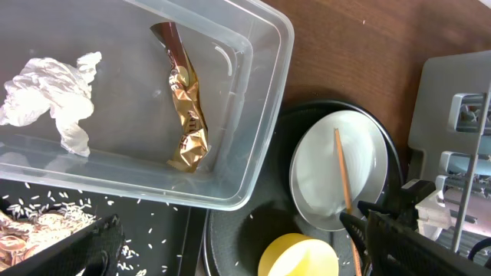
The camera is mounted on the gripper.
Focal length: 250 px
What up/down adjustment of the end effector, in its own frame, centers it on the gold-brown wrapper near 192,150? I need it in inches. down 2.4 inches
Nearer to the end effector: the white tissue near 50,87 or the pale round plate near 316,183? the white tissue
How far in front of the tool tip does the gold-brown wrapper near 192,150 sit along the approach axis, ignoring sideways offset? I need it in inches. 6.8 inches
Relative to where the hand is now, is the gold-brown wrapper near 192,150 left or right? left
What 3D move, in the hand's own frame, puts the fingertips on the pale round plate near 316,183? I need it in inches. right 4.3 inches; down 6.3 inches; forward 9.6 inches
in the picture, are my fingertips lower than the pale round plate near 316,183 yes
